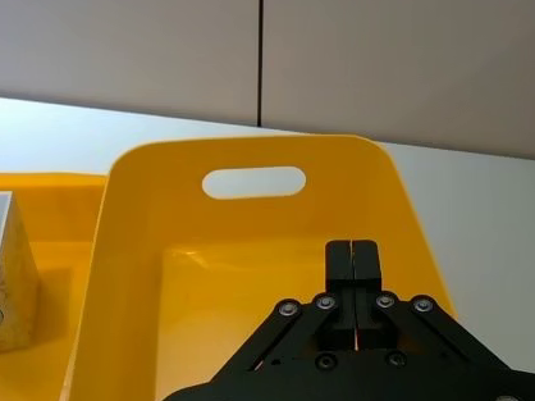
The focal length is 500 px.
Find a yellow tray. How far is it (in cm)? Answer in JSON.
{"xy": [191, 267], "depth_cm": 41.2}
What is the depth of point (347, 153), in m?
0.394
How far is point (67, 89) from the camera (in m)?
0.529
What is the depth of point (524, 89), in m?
0.525
